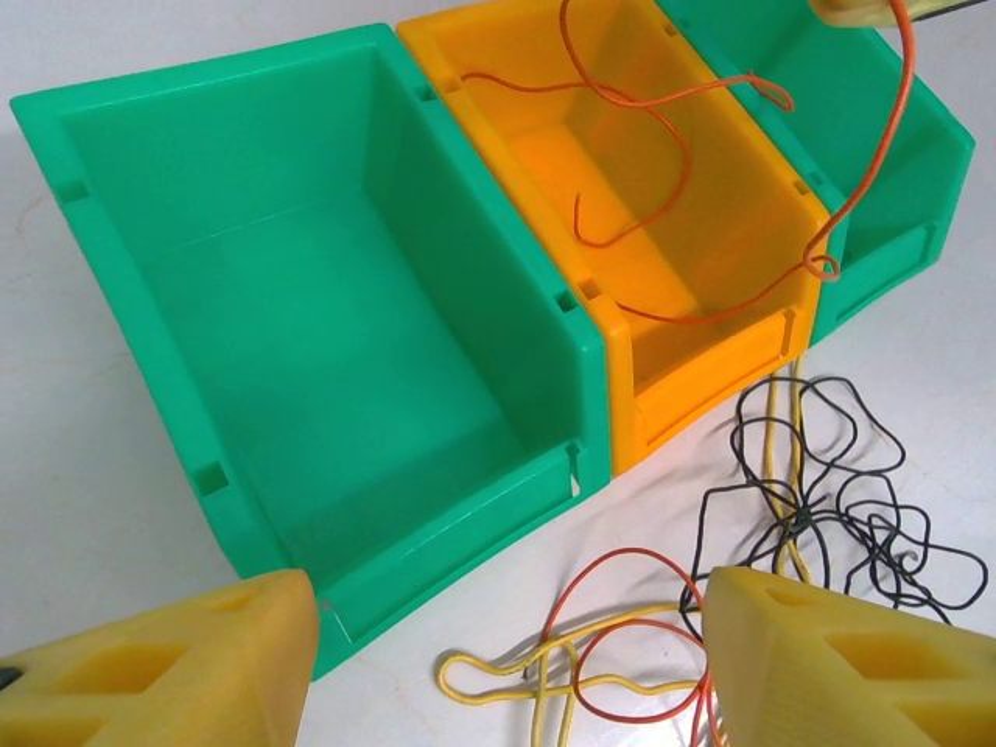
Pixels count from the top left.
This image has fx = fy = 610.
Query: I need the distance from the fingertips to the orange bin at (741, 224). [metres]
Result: 0.223 meters
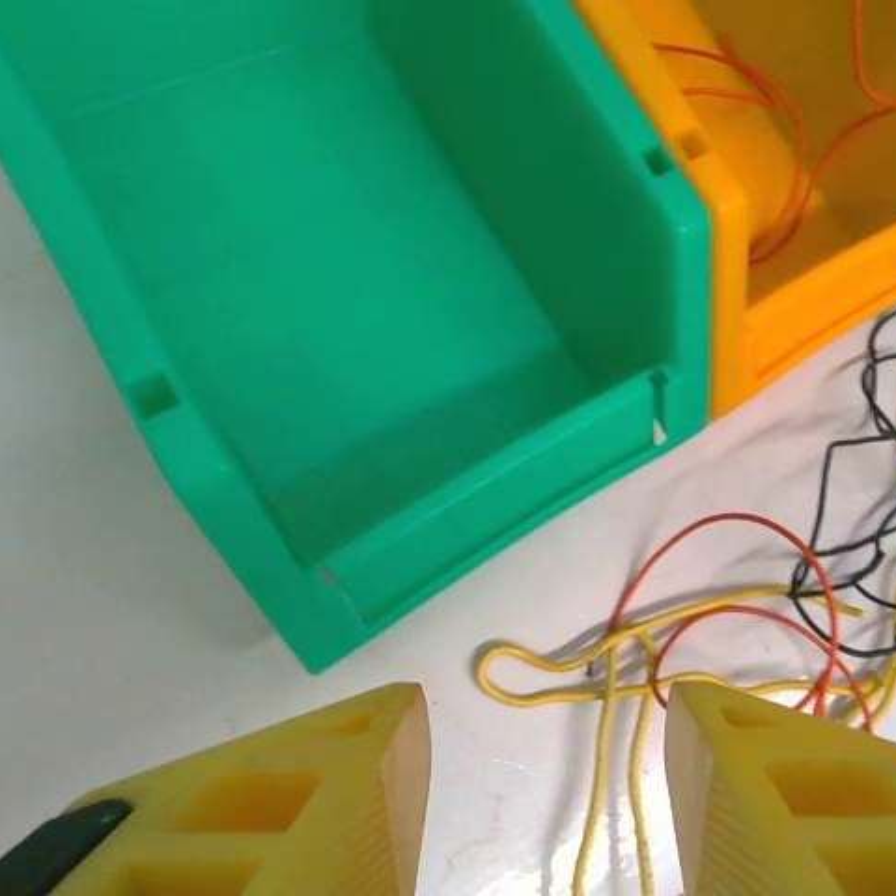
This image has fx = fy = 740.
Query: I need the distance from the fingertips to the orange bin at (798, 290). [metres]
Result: 0.151 meters
